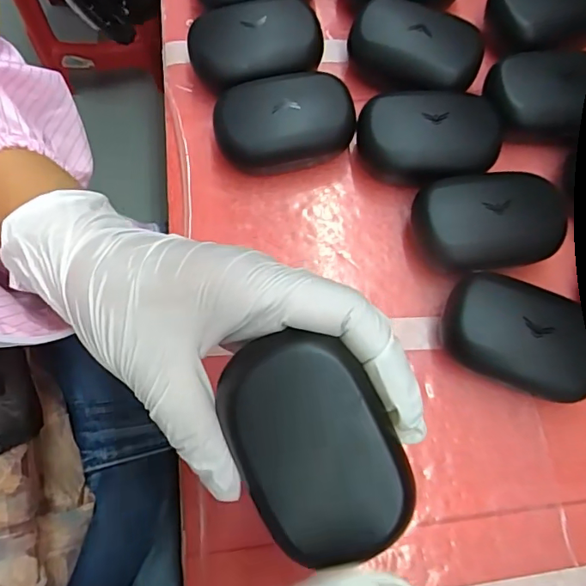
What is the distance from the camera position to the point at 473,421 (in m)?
0.272

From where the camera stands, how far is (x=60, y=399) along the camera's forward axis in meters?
0.270

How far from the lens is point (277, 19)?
308 mm

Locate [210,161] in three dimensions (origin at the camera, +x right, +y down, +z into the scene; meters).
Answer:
(-0.055, -0.086, 0.317)

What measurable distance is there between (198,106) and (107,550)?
0.301 metres

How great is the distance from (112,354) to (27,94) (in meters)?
0.161

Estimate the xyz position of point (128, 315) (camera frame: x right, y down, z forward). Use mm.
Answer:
(-58, 8, 170)

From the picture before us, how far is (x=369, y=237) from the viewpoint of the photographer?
303 mm

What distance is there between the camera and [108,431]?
0.305m

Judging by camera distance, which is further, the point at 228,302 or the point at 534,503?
the point at 534,503

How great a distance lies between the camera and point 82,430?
0.984 feet

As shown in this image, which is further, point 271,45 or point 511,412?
point 271,45

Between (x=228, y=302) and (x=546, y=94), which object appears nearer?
(x=228, y=302)

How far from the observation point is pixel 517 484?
262 mm

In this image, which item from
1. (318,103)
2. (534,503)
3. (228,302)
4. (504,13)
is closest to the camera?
(228,302)

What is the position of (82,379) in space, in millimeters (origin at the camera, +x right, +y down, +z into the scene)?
(-136, 56, 312)

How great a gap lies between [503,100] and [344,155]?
4.10 inches

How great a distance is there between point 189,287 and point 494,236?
181mm

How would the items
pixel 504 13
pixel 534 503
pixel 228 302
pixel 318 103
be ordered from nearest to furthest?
pixel 228 302 < pixel 534 503 < pixel 318 103 < pixel 504 13

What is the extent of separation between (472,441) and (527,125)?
19.9 cm

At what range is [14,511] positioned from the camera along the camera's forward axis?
0.177 meters

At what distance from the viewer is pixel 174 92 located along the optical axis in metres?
0.330

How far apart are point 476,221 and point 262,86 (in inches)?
5.93
